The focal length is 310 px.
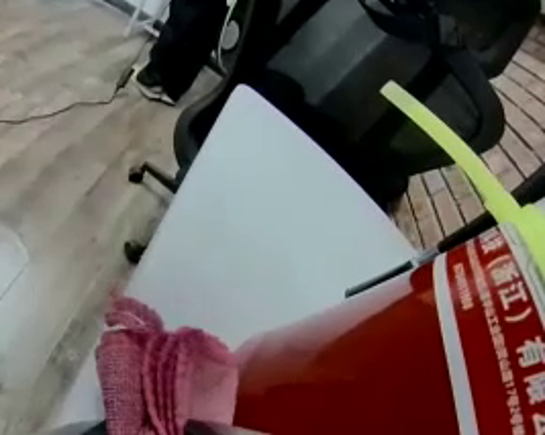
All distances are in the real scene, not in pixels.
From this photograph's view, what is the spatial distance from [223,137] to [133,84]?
1.59 meters

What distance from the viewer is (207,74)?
7.519ft

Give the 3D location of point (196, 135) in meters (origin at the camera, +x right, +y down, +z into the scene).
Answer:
(-0.188, -0.219, 0.805)

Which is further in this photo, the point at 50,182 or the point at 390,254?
the point at 50,182

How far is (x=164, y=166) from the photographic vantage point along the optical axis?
1347mm

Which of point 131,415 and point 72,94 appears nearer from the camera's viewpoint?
point 131,415

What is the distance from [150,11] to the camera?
202.8 centimetres

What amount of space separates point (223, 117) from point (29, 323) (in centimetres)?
76.1

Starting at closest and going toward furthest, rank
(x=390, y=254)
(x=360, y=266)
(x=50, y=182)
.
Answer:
(x=360, y=266), (x=390, y=254), (x=50, y=182)

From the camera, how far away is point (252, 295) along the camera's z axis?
0.22 meters

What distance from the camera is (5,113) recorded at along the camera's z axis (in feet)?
2.96

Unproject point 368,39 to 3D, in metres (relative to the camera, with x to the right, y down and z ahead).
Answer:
(0.172, -0.293, 0.524)

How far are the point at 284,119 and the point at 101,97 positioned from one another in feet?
4.28

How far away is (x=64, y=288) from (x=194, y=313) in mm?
805

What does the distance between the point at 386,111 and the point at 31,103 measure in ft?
4.24

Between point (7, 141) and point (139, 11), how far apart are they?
63.40 inches

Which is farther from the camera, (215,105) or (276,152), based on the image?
(215,105)

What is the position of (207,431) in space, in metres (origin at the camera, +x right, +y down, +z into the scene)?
(-0.017, 0.069, 0.084)

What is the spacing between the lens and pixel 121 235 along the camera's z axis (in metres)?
0.99

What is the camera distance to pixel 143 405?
0.08 metres

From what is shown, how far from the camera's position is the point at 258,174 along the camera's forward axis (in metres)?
0.31

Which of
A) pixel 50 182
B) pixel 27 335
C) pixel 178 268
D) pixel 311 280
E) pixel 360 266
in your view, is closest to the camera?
pixel 178 268

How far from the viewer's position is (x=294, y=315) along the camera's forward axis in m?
0.24
